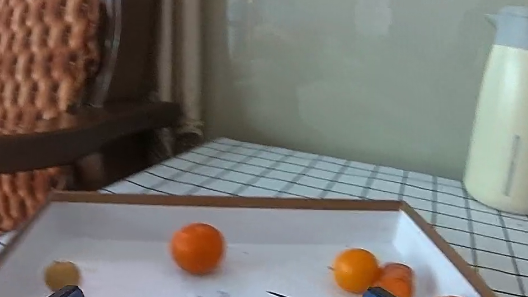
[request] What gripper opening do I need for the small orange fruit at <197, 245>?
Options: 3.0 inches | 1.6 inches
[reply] 1.6 inches
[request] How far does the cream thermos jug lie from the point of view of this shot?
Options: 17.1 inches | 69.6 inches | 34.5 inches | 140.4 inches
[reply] 17.1 inches
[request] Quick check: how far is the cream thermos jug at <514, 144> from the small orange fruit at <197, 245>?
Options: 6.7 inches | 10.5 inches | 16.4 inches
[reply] 16.4 inches
